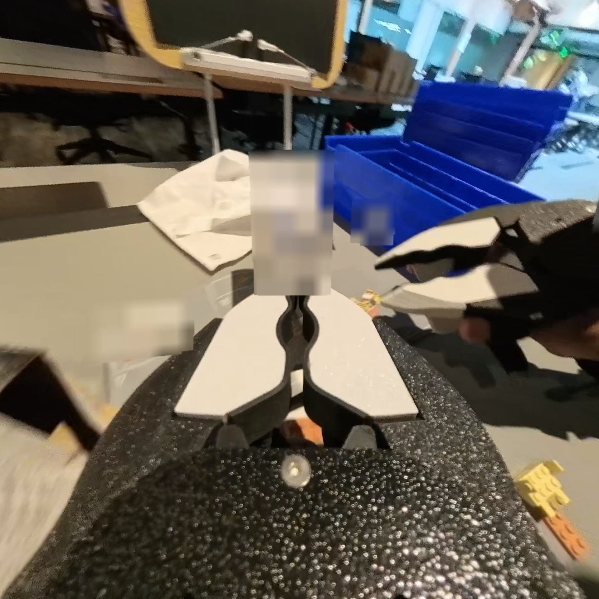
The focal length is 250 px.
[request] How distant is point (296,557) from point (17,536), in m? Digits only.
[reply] 0.144
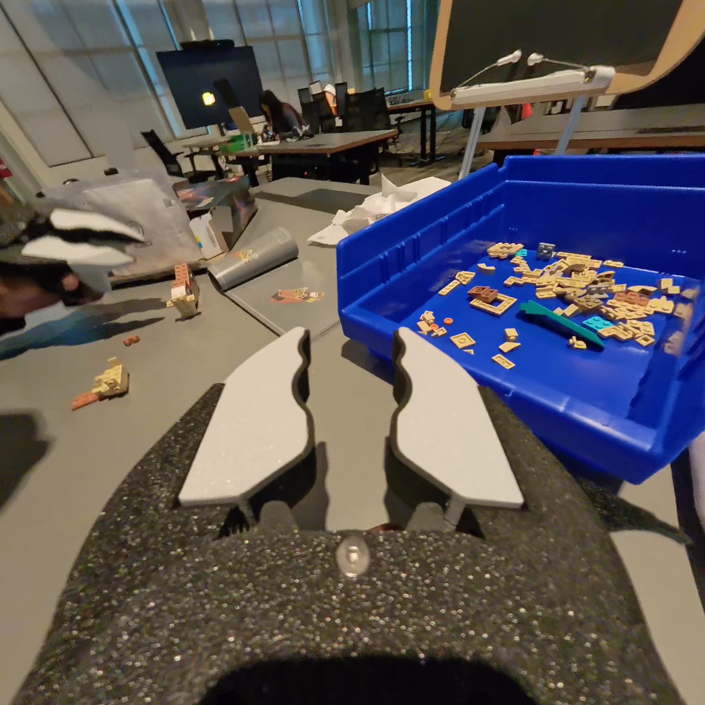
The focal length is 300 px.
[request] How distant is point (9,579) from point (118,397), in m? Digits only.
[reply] 0.143
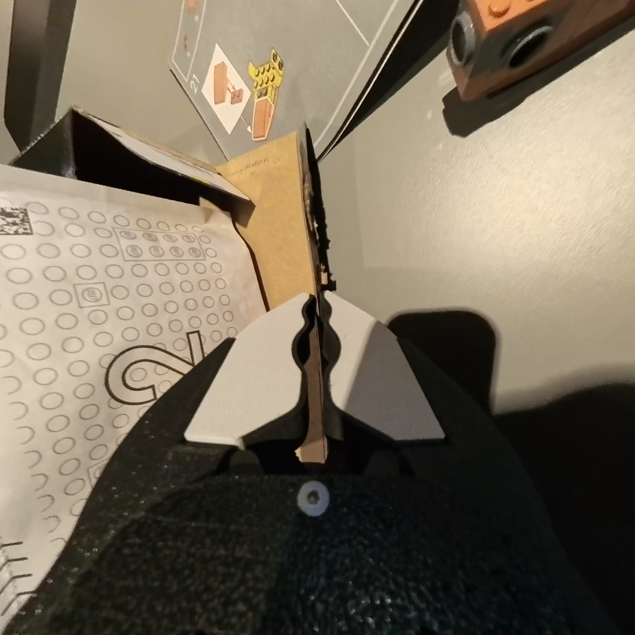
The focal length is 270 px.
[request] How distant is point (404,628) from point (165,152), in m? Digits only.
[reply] 0.181
